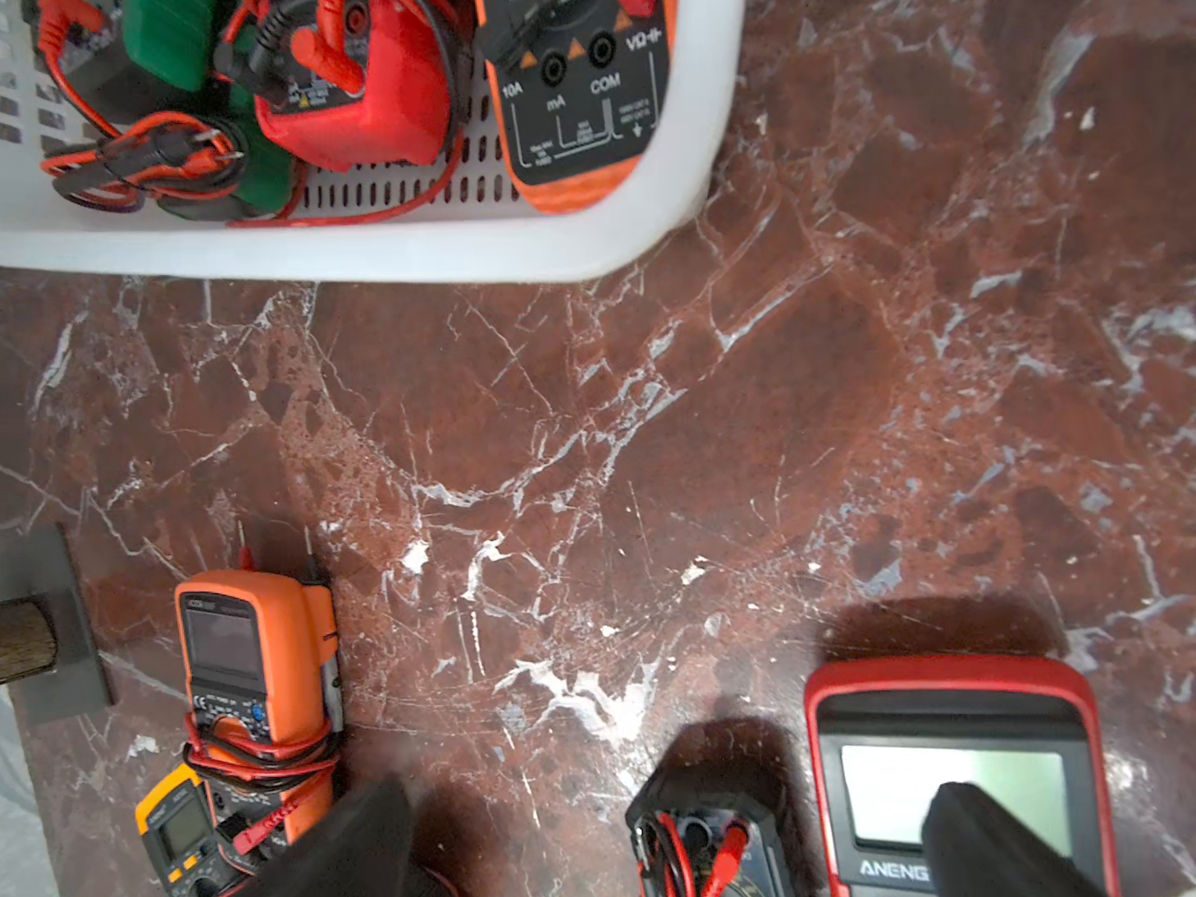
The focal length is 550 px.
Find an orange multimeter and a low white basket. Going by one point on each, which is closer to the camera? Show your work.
Orange multimeter: at (257, 623), depth ≈ 29.0 cm
Low white basket: at (470, 240), depth ≈ 13.7 cm
Comparison: 13.7 < 29.0
Closer: low white basket
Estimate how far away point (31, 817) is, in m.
0.562
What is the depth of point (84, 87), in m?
0.228
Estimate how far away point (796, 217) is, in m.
0.206
